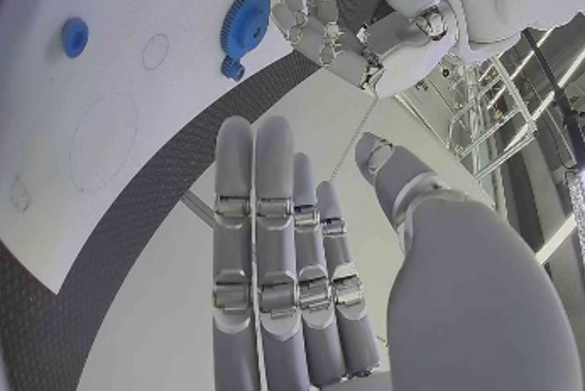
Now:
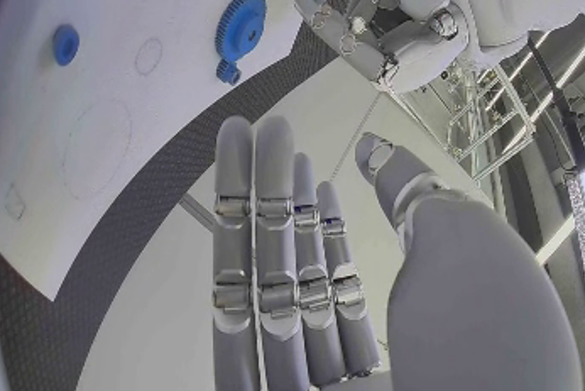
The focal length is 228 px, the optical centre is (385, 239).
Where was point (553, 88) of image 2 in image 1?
[555, 87]
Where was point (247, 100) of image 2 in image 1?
[251, 97]
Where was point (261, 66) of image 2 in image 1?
[264, 63]
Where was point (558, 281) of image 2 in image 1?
[559, 281]
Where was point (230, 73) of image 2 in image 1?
[235, 69]
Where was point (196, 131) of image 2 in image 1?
[200, 126]
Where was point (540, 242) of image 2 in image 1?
[540, 242]
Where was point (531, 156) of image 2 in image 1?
[533, 155]
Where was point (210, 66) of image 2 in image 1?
[215, 62]
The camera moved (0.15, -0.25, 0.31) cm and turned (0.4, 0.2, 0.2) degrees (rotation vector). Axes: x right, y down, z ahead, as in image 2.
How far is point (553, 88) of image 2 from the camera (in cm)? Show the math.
In image 1: (555, 87)
Lens distortion: too large to triangulate
Depth ≈ 50.4 cm
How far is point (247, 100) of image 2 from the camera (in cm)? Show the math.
In image 1: (251, 97)
Lens distortion: too large to triangulate
Depth ≈ 29.9 cm
